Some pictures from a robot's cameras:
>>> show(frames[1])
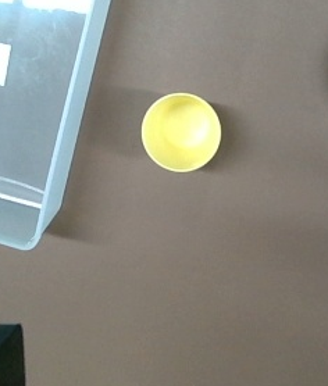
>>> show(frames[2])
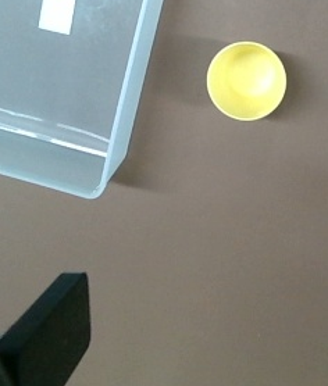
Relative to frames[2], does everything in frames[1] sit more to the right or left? left
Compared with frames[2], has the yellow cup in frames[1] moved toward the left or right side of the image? left
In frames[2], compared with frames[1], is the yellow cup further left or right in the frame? right
